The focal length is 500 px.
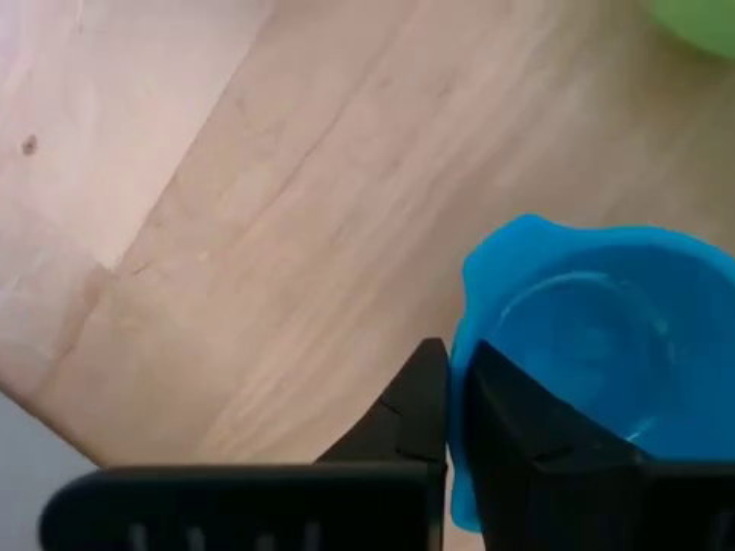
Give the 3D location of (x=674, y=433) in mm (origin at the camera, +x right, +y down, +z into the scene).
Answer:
(69, 35, 104)

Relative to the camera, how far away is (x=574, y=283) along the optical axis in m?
0.112

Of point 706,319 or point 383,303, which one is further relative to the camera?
point 383,303

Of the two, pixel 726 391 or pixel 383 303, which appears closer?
pixel 726 391

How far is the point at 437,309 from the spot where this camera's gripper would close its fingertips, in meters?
0.021

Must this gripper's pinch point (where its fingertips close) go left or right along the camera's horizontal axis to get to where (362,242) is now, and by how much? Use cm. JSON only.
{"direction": "left", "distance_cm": 2.0}

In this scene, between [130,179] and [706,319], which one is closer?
[706,319]

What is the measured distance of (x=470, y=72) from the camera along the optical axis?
0.113 m

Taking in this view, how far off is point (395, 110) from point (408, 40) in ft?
0.052

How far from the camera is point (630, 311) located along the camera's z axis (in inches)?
4.35

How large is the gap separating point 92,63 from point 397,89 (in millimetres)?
78

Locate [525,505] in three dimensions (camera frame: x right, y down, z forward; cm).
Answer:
(2.0, 2.9, 6.0)

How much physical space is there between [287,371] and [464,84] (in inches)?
3.39

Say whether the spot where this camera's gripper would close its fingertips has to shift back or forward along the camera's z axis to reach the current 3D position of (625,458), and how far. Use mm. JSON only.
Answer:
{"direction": "back", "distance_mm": 52}

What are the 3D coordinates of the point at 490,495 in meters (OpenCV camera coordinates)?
(0.019, 0.034, 0.075)

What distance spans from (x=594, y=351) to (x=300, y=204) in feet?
0.264

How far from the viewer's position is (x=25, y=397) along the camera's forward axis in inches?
6.12

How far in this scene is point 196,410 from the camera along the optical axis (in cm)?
14.5

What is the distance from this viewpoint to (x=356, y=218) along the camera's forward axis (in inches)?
4.92

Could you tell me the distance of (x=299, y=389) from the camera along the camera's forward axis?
13.7cm

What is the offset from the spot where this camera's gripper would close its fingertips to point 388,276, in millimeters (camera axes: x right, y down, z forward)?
(-13, -20, 18)

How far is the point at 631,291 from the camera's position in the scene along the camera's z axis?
109mm

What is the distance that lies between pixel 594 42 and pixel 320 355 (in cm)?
10.1

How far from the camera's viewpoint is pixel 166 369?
14.4 centimetres

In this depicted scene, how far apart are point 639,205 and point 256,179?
0.093 meters
